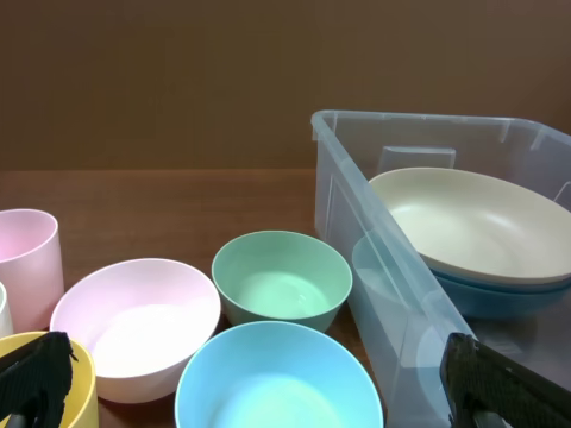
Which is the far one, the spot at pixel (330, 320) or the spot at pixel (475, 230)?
The spot at pixel (475, 230) sits farther back.
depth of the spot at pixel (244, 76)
Around 0.550 meters.
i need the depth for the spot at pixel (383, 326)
Maybe 0.270 meters.
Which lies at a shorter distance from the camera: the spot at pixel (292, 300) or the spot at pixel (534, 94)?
Should be the spot at pixel (292, 300).
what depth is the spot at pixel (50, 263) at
I'd estimate 0.283 meters.
